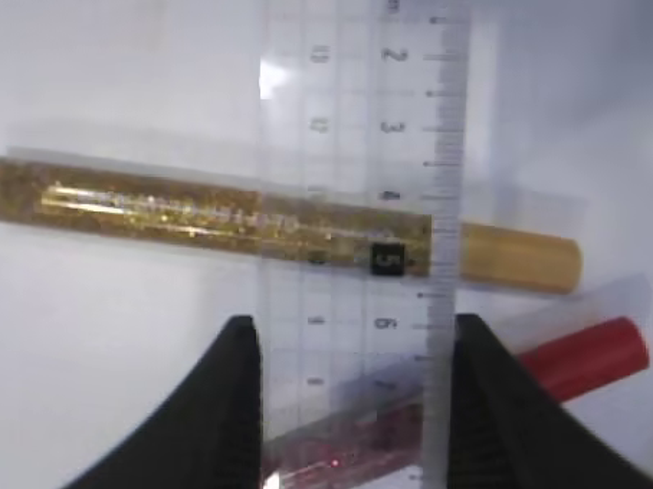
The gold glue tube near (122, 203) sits 152 mm from the camera.
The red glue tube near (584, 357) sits 159 mm from the camera.
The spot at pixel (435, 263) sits 114 mm from the camera.
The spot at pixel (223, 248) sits 156 mm from the camera.
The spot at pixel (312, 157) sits 113 mm from the camera.
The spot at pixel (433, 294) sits 115 mm from the camera.
